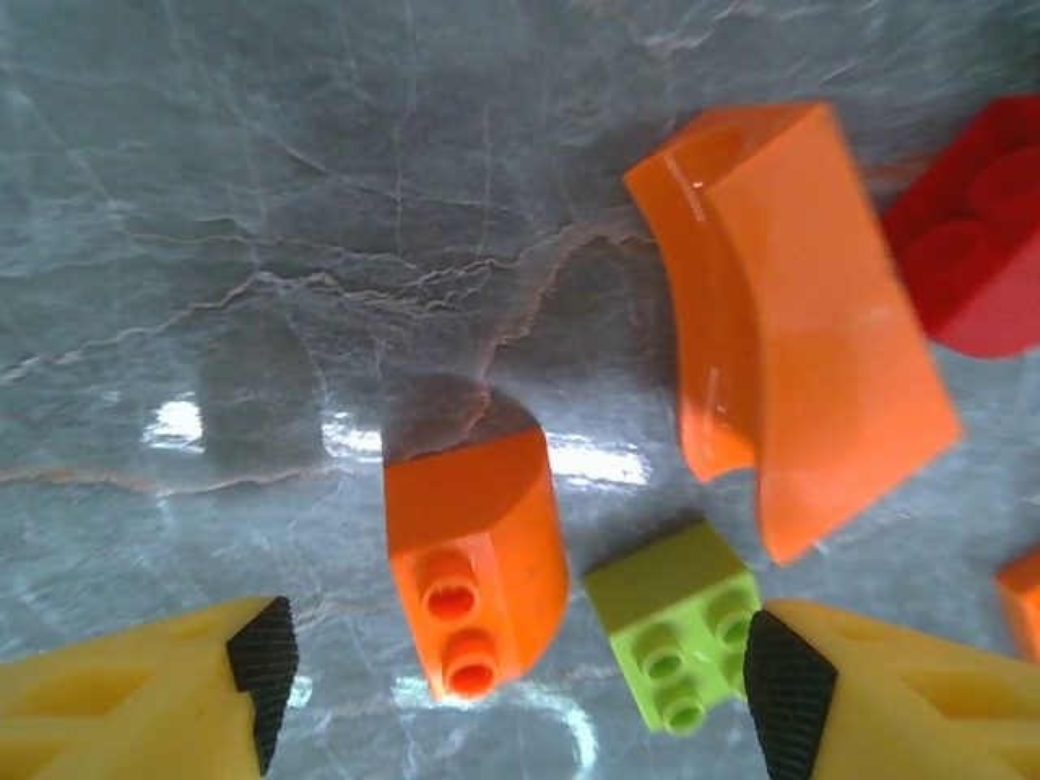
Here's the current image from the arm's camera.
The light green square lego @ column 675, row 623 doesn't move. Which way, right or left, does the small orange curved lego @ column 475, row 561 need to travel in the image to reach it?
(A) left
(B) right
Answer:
B
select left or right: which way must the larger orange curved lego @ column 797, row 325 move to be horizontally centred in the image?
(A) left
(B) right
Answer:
A
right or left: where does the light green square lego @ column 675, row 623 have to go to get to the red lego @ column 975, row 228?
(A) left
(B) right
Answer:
B
